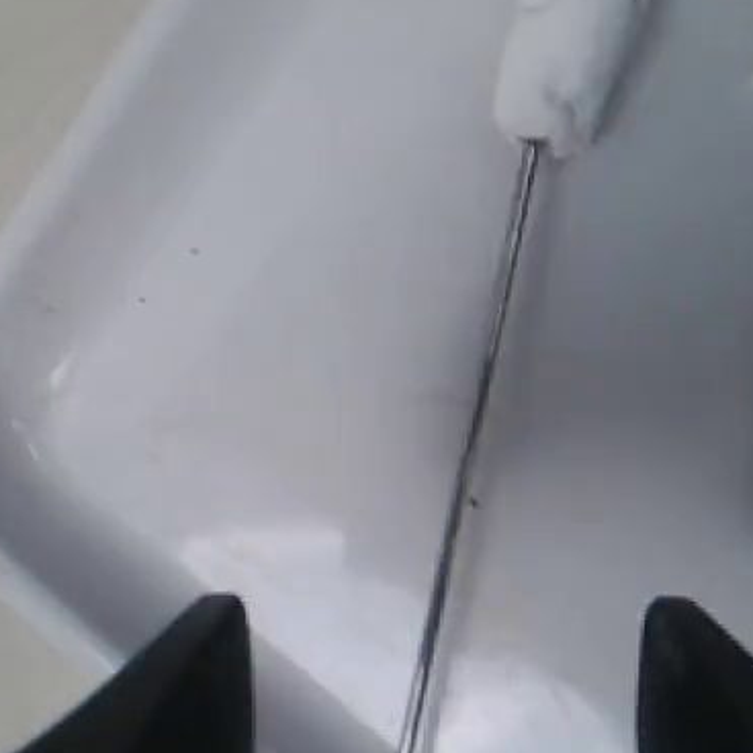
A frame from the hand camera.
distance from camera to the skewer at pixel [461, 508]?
approximately 162 millimeters

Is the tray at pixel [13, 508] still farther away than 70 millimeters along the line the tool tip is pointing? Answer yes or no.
no

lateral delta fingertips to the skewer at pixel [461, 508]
right by 2 millimeters

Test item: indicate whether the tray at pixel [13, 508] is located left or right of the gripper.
left

